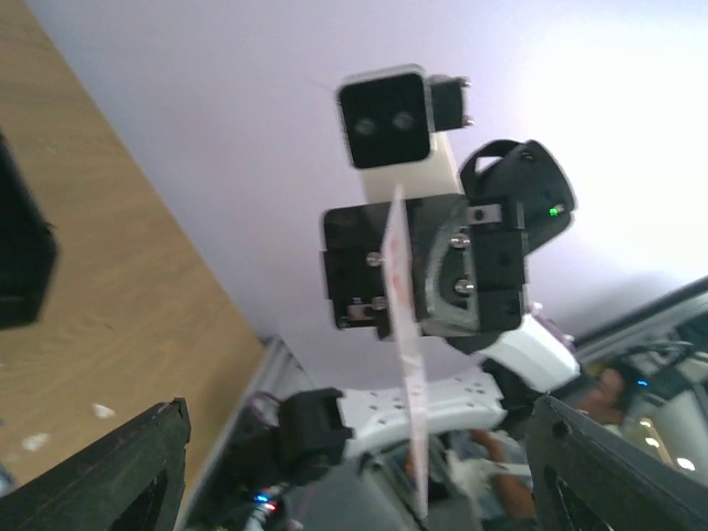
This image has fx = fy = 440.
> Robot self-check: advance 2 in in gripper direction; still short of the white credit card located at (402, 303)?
no
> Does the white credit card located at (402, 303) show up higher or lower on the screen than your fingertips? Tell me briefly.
In the photo, the white credit card located at (402, 303) appears higher than the fingertips.
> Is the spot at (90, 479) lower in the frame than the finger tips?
Yes.
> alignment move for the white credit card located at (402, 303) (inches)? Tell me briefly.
The move is 0.5 in right and 0.4 in up.
